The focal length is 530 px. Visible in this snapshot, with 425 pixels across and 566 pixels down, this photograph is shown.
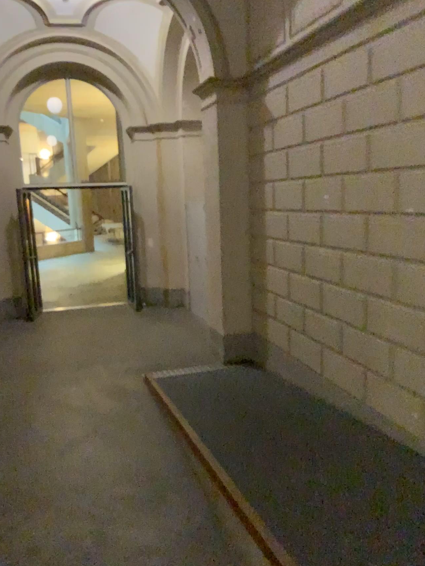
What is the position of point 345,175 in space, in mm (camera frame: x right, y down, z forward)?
(969, -783, 3915)

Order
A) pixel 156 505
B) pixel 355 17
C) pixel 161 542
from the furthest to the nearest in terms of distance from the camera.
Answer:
1. pixel 355 17
2. pixel 156 505
3. pixel 161 542

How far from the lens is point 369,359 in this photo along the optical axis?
3.81 m

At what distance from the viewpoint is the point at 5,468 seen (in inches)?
150

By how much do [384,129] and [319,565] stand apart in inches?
100

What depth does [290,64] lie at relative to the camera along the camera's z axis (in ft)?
15.0

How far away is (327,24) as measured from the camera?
3.95m

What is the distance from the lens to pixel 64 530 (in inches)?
122

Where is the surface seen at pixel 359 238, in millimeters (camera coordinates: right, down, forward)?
(1047, -319, 3801)

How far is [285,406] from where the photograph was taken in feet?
14.5

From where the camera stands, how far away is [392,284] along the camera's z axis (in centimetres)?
346

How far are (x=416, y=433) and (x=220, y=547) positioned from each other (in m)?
1.40

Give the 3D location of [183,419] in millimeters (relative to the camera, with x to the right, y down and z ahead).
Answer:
(-219, 1034, 4035)

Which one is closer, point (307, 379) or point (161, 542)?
point (161, 542)

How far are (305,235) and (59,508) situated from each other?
2.88 m

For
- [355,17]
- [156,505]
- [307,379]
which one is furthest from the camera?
[307,379]

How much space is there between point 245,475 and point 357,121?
2.46 meters

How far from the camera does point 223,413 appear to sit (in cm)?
426

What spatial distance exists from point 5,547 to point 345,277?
2865 millimetres

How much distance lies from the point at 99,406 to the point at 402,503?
9.70 feet

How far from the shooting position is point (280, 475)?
3113 mm

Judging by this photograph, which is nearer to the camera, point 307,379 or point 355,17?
point 355,17
